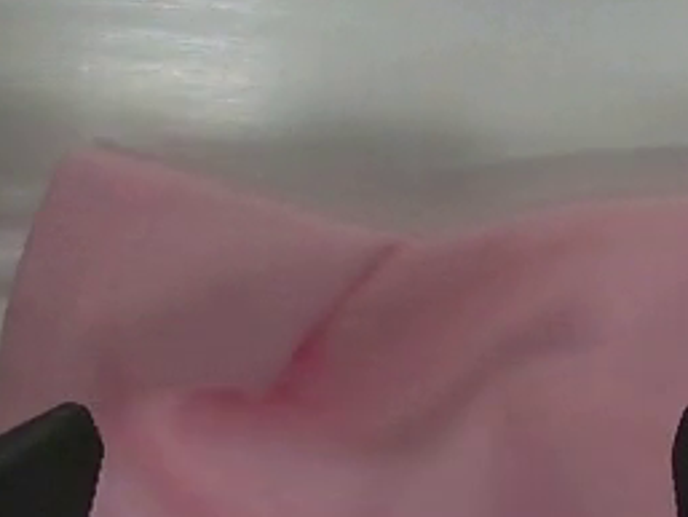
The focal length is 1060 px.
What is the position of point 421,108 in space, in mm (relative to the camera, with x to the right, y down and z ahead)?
(13, -24, 172)

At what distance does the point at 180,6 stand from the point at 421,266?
0.186 ft

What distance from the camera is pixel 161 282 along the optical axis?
0.580 feet

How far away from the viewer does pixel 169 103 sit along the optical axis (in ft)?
0.564

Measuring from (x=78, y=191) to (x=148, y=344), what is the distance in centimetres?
2.7

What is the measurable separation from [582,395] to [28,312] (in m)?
0.095

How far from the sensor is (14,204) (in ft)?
0.574

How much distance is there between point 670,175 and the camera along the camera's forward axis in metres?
0.173

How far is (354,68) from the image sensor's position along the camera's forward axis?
0.171 metres

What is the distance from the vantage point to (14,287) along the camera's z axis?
17.7 cm

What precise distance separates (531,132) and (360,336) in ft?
0.145

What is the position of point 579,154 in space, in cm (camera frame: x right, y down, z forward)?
(3.9, -1.7, 17.3)

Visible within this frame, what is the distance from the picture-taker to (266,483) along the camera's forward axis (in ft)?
0.598

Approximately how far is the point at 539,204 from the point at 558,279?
0.043 feet

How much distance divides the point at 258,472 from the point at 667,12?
10.3cm

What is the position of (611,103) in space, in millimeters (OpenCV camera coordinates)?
(44, -25, 172)

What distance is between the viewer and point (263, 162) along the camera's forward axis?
0.174 meters

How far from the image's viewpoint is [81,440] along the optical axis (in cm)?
14.7
